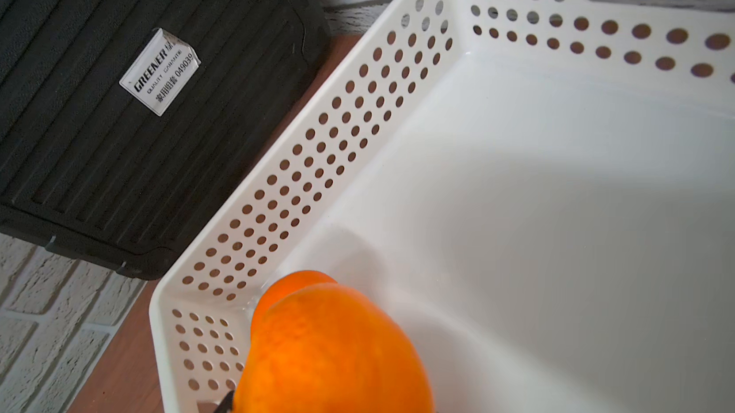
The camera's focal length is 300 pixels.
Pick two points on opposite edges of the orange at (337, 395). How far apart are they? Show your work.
True size: about 5.1 cm
Edge pixels: (234, 395), (432, 395)
Size in pixels = 432 - 234 = 198 px
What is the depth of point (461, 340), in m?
0.174
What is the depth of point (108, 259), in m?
0.318
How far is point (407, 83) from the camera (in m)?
0.241
